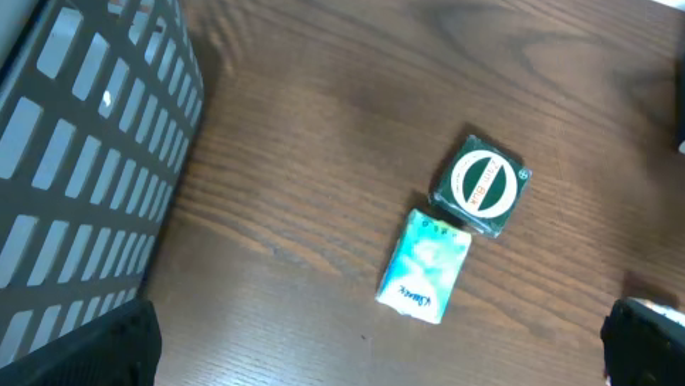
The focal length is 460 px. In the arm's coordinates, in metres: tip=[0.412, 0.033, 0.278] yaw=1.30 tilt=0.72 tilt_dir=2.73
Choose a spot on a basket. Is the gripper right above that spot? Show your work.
Basket: pixel (64, 84)
Where the gripper would land: (330, 295)
Error right in the picture ~ -0.106 m
Error up in the picture ~ 0.078 m
Picture right, in the arm's axes = (cos(yaw), sin(yaw)) = (cos(1.30), sin(1.30)) = (0.267, 0.964)
Picture up, in the arm's axes = (-sin(yaw), cos(yaw)) = (-0.964, 0.267)
Move = error right * picture right + error up * picture up = -0.106 * (0.267, 0.964) + 0.078 * (-0.964, 0.267) = (-0.103, -0.081) m
New position = tip + move = (0.412, 0.033) + (-0.103, -0.081) = (0.309, -0.048) m
Length of the move = sqrt((-0.103)**2 + (-0.081)**2) = 0.131 m
Lined up (within 0.02 m)? 0.131 >= 0.02, so no
